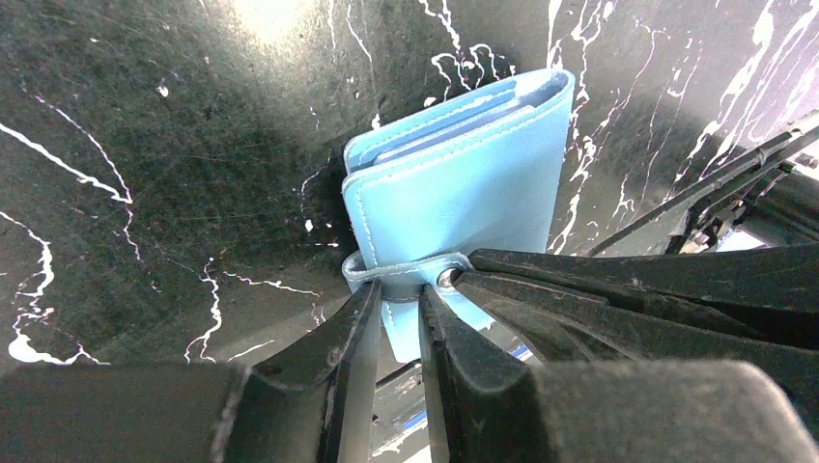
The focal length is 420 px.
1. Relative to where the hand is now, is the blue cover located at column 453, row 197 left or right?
right
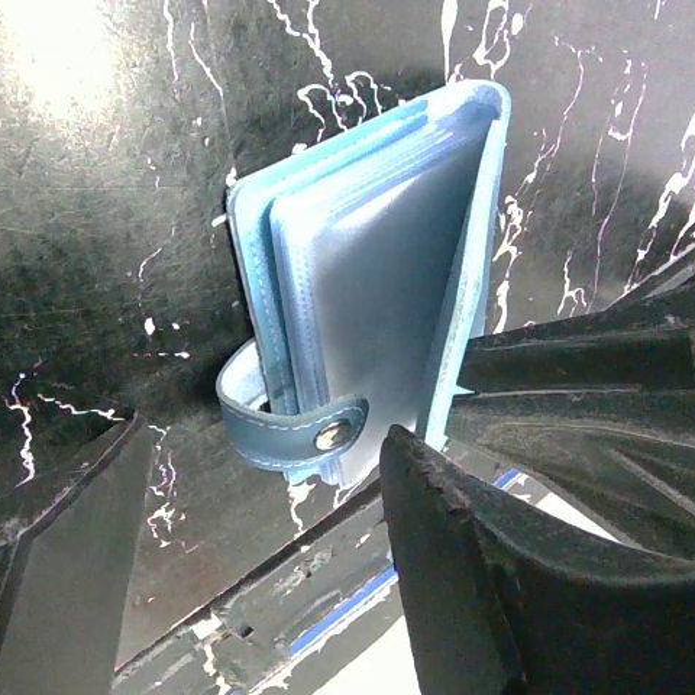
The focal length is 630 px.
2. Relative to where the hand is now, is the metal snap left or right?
right
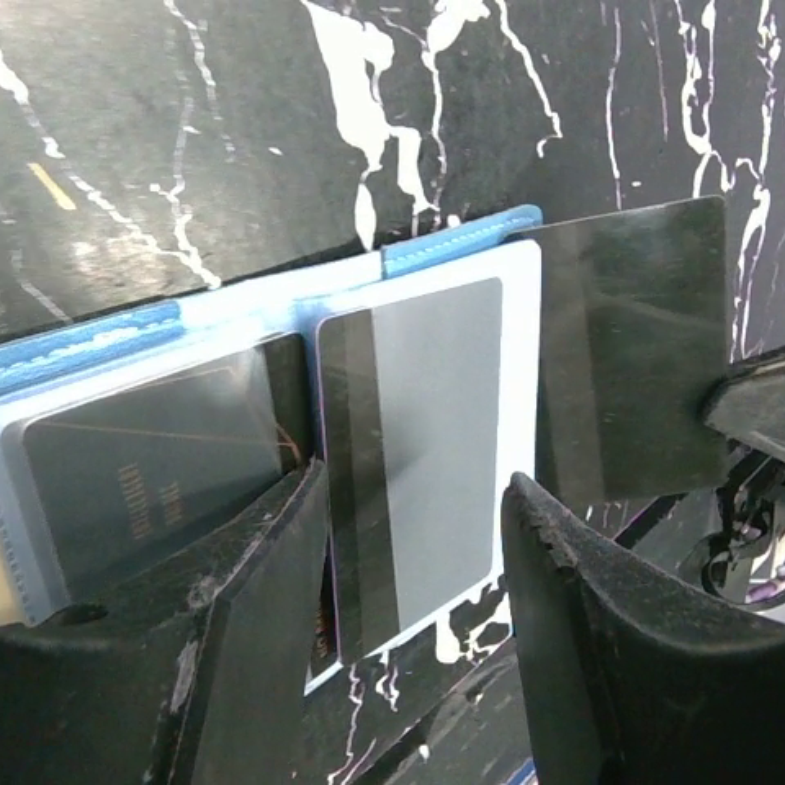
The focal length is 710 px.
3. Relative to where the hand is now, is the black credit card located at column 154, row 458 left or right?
left
